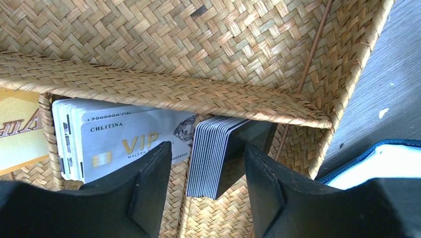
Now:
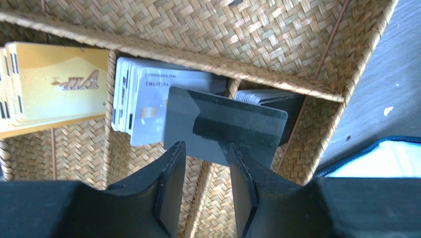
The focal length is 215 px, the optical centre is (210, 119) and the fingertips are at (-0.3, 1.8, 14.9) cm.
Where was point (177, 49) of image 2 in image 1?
[135, 73]
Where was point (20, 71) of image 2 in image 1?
out of view
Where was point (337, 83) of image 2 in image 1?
[324, 100]
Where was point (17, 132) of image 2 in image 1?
out of view
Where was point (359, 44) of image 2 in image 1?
[346, 57]
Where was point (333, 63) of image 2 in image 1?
[319, 73]
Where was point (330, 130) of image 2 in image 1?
[318, 157]
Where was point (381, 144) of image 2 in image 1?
[377, 148]
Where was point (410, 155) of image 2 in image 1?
[410, 157]
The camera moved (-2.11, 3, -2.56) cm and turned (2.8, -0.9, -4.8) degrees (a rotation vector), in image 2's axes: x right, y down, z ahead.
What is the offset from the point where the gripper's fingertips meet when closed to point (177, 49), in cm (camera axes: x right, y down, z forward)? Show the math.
Match in image 1: (135, 73)
Lens distortion: small
Without the rotation = (135, 73) rotated by (-2.8, 0.9, 4.8) degrees = (143, 78)
Parallax in x = 143 − 177 = -34 px
Pixels from centre = 143 − 210 = -67 px
Depth = (focal length × move right − pixels from centre × move ahead) / parallax = (215 × (-2.11) − (-67) × (-2.56)) / (-34) = (-453.65 − 171.52) / (-34) = -625.17 / (-34) = 18.4 cm
Right of the camera = (x − centre x) × depth / focal length = (177 − 210) × 18.4 / 215 = -2.8 cm
Down from the camera = (y − centre y) × depth / focal length = (49 − 119) × 18.4 / 215 = -6.0 cm
Offset = (right, down, depth) − fingertips = (-2.8, -6.0, 18.4) − (-0.3, 1.8, 14.9) = (-2.5, -7.8, 3.5) cm
If I closed now, would that point be between the fingertips? no
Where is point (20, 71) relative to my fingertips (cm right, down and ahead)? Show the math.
Match in image 1: out of view, so can't triangulate
Estimated depth ≈ 13.9 cm
Right of the camera ≈ -12.4 cm
Down from the camera ≈ -3.2 cm
Offset = (right, down, depth) − fingertips = (-12.4, -3.2, 13.9) − (-0.3, 1.8, 14.9) = (-12.1, -5.0, -1.0) cm
If I closed now, would that point be between the fingertips? no
